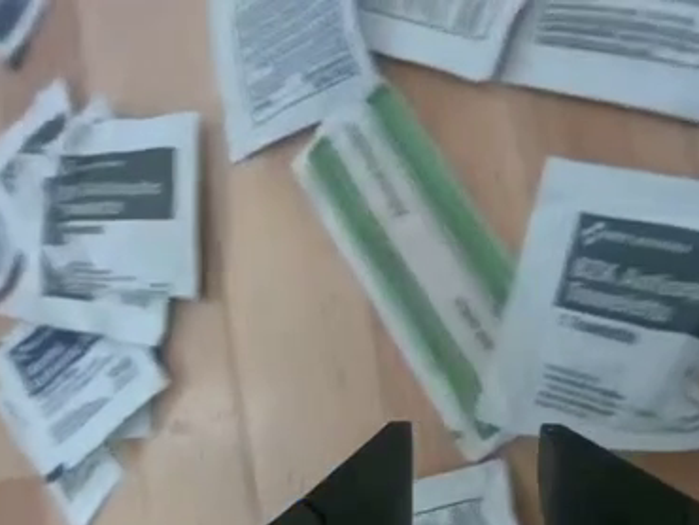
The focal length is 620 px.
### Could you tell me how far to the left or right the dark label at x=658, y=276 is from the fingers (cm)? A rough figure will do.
right by 4

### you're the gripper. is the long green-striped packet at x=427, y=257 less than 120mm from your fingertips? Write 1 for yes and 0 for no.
1

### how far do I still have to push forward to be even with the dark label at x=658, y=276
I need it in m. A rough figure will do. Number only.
0.02

